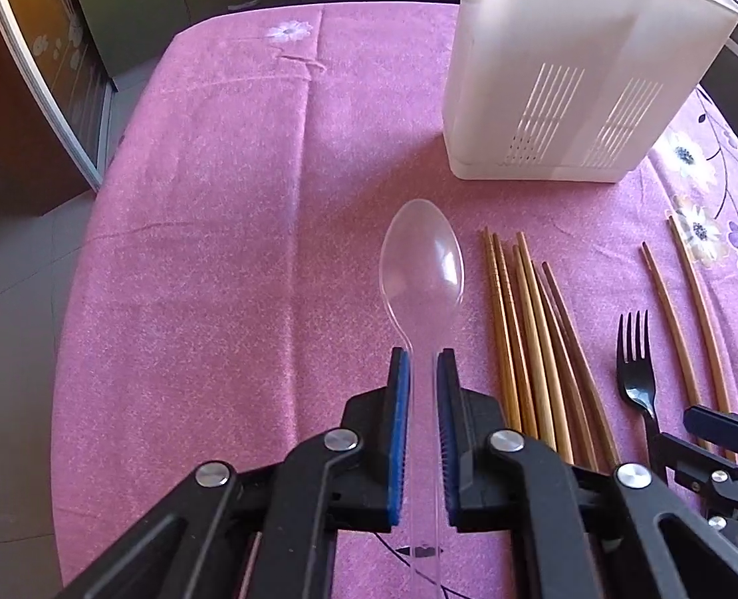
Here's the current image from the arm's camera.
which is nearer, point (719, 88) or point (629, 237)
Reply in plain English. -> Of point (719, 88) and point (629, 237), the one in front from the camera's view is point (629, 237).
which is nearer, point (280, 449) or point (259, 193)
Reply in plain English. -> Of point (280, 449) and point (259, 193), the one in front from the camera's view is point (280, 449).
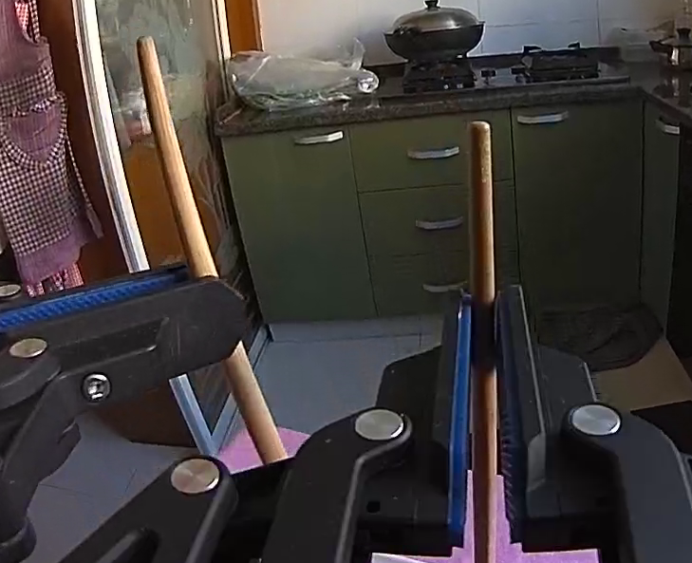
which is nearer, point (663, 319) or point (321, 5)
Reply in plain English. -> Of point (663, 319) and point (321, 5), the one in front from the camera's view is point (663, 319).
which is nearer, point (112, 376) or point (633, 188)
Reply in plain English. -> Of point (112, 376) and point (633, 188), the one in front from the camera's view is point (112, 376).
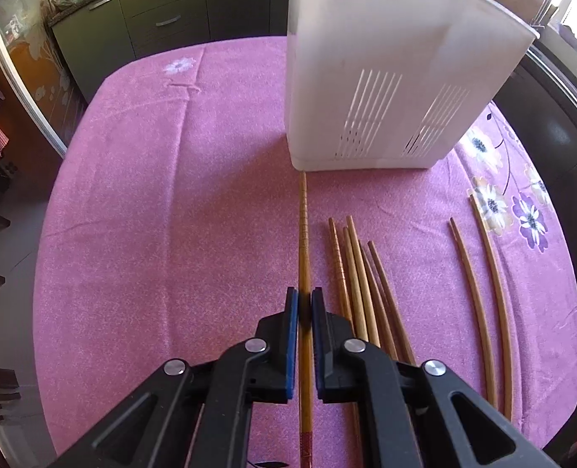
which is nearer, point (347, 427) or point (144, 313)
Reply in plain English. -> Of point (347, 427) and point (144, 313), the one in front from the camera's view is point (347, 427).
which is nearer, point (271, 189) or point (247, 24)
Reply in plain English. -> Of point (271, 189) and point (247, 24), the one in front from the camera's view is point (271, 189).
